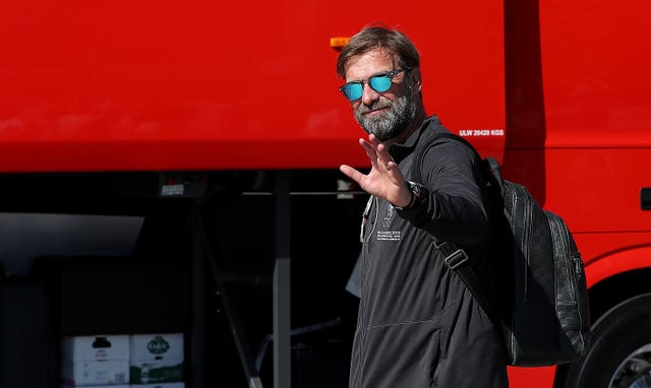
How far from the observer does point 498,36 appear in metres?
7.70

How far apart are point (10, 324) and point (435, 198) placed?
454cm

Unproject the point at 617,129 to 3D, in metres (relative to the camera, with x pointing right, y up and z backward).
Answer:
(1.19, 0.26, -8.18)

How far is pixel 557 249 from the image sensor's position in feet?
16.4

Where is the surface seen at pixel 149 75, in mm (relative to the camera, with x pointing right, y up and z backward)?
(-624, 419, -7133)

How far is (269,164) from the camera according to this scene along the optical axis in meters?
7.39

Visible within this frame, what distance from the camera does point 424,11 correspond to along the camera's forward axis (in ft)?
24.9

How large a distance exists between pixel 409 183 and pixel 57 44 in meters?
3.12

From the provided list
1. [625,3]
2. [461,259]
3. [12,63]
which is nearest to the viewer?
[461,259]

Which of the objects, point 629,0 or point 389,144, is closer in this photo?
point 389,144

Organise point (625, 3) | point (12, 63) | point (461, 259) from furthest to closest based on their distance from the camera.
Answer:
point (625, 3) → point (12, 63) → point (461, 259)

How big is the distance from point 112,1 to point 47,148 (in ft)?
1.90

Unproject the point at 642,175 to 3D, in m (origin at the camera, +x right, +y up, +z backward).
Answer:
(1.28, 0.08, -8.17)

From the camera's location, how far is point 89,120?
7.05 m

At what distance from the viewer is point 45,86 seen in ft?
22.9

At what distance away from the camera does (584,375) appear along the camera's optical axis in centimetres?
836

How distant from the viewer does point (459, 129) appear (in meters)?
7.60

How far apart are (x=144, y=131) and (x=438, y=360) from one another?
8.83 feet

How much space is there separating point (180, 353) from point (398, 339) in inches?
156

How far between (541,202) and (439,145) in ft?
10.9

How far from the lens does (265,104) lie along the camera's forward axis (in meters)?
7.31

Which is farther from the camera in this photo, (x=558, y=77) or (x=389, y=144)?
(x=558, y=77)

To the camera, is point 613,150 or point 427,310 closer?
point 427,310
